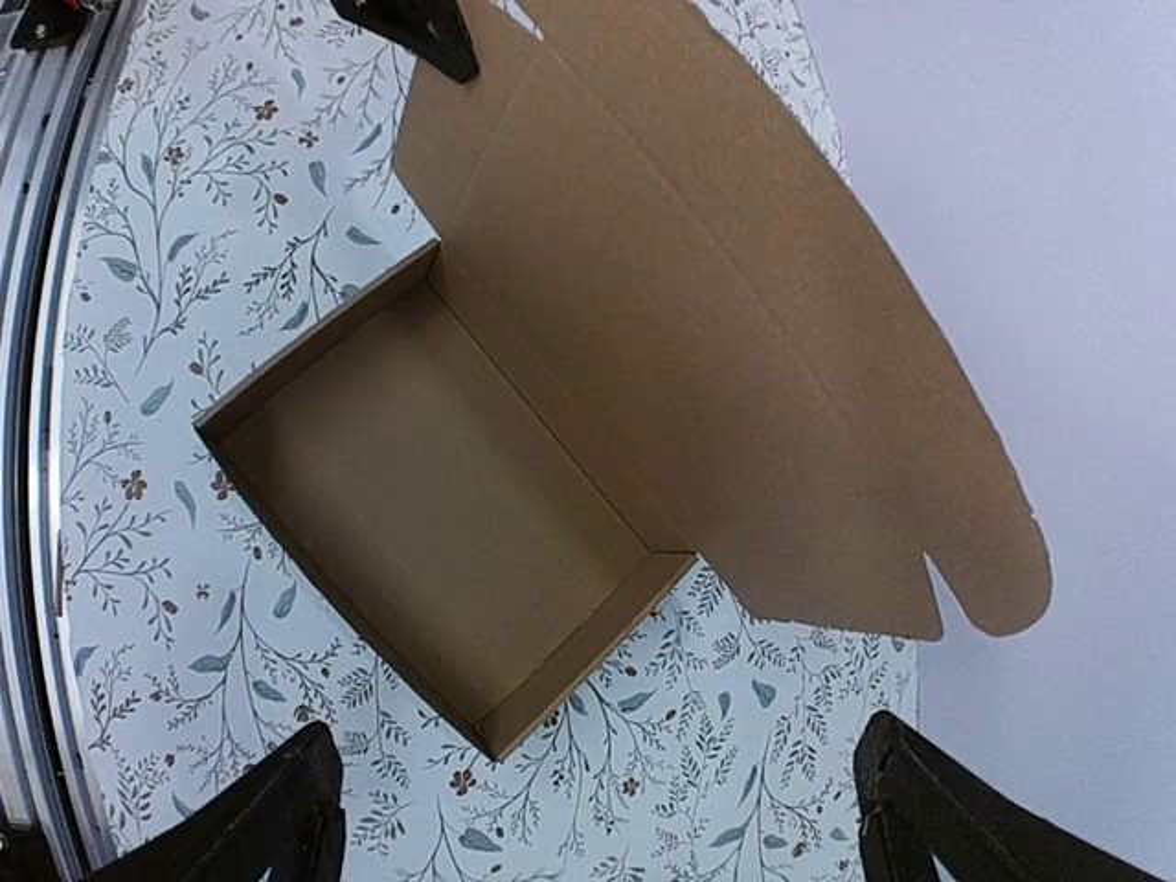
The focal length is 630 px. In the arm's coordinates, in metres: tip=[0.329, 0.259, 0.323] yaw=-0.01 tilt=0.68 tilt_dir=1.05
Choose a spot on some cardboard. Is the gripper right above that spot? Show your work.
Cardboard: pixel (658, 353)
Where the gripper would land: (413, 592)
Error right in the image: about 0.086 m
Error up in the image: about 0.114 m
Image right, in the arm's axes = (cos(yaw), sin(yaw)) = (cos(-0.01), sin(-0.01)) = (1.000, -0.010)
Image up, in the arm's axes = (-sin(yaw), cos(yaw)) = (0.010, 1.000)
Move = error right * image right + error up * image up = 0.086 * (1.000, -0.010) + 0.114 * (0.010, 1.000) = (0.087, 0.113) m
Goal = tip + move = (0.329, 0.259) + (0.087, 0.113) = (0.416, 0.372) m
Distance to move = sqrt(0.087^2 + 0.113^2) = 0.143 m
Lined up (within 0.02 m)? 0.143 >= 0.02, so no
